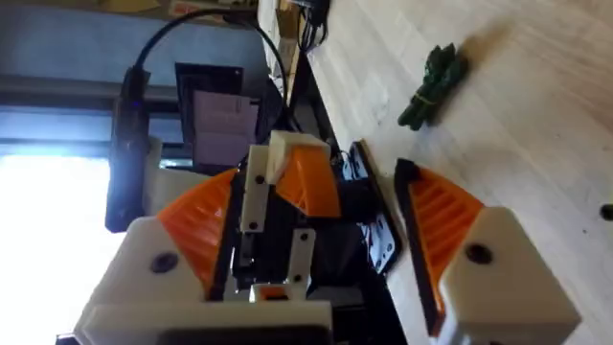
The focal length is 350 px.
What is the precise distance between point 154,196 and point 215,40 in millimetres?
2865

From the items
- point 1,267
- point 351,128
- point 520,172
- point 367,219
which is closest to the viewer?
point 520,172

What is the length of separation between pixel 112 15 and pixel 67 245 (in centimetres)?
182.0

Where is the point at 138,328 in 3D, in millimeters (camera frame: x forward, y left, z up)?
(91, 45, -42)

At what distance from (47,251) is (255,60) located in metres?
2.249

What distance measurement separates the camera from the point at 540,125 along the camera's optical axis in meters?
0.246

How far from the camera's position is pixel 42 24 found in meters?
2.549

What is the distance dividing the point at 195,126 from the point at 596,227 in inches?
47.12

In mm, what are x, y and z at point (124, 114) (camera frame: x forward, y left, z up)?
(314, 167, 48)

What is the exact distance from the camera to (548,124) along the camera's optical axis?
0.241m

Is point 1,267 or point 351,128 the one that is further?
point 1,267

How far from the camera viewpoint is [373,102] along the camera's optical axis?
0.507 metres

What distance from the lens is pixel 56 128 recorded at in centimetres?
288.3

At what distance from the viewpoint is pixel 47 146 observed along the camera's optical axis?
2.923m

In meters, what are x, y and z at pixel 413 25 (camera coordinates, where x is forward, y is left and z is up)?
(0.411, -0.120, 0.167)

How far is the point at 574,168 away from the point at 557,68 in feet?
0.224

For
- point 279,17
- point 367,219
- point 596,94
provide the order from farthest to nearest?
point 279,17 → point 367,219 → point 596,94

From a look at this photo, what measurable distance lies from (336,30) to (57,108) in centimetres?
298.1

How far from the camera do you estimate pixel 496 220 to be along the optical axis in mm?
125

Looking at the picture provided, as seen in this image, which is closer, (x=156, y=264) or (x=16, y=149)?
(x=156, y=264)

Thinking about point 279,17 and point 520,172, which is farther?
point 279,17

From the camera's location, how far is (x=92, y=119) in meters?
2.910

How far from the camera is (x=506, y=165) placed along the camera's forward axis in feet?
0.898
